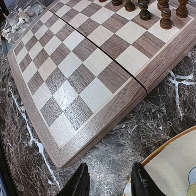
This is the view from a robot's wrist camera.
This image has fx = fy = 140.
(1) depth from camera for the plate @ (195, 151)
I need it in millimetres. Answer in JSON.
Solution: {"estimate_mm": 121}
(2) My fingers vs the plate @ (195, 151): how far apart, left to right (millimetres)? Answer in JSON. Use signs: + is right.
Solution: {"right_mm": 89}
